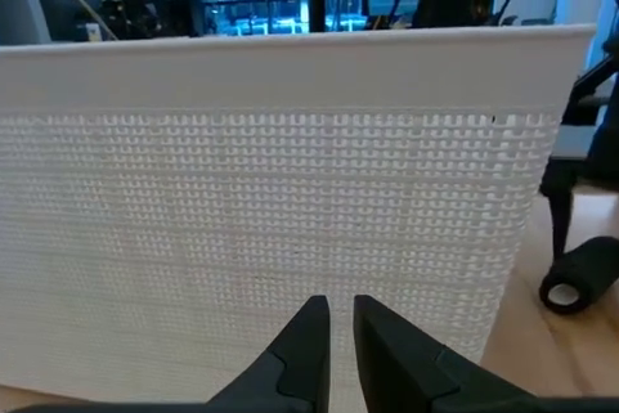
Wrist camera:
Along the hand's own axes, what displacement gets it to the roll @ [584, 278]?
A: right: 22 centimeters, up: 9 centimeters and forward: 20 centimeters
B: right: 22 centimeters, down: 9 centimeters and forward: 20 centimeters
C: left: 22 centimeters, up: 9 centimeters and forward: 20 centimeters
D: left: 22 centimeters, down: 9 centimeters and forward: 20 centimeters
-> B
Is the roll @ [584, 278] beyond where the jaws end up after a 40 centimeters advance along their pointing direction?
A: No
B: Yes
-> A
